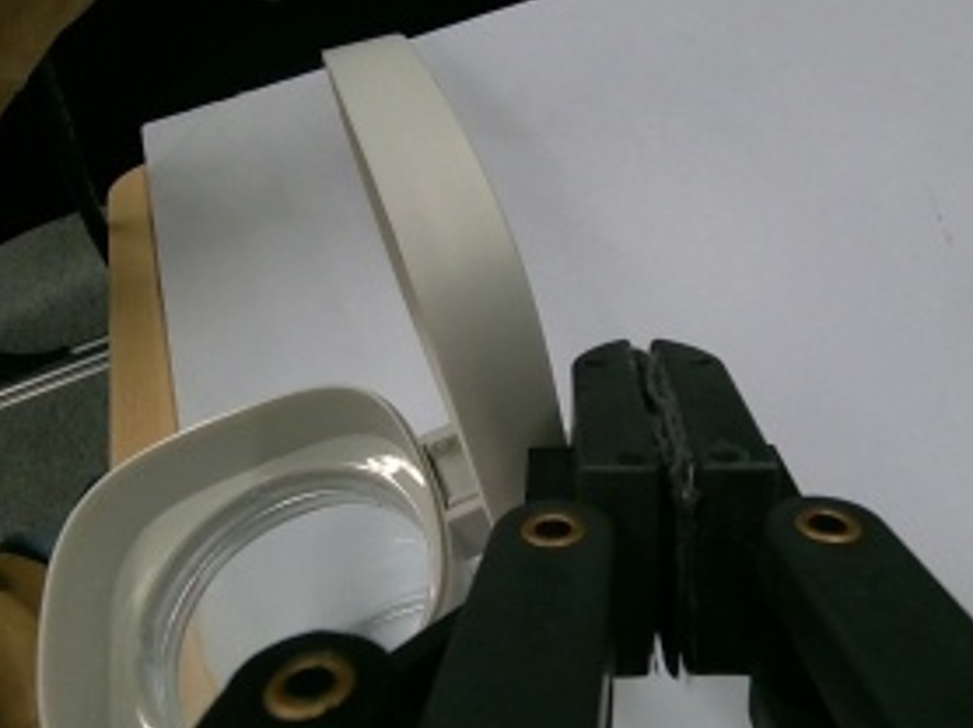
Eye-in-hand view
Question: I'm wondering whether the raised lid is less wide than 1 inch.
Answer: yes

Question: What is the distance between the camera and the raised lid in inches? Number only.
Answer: 3.6

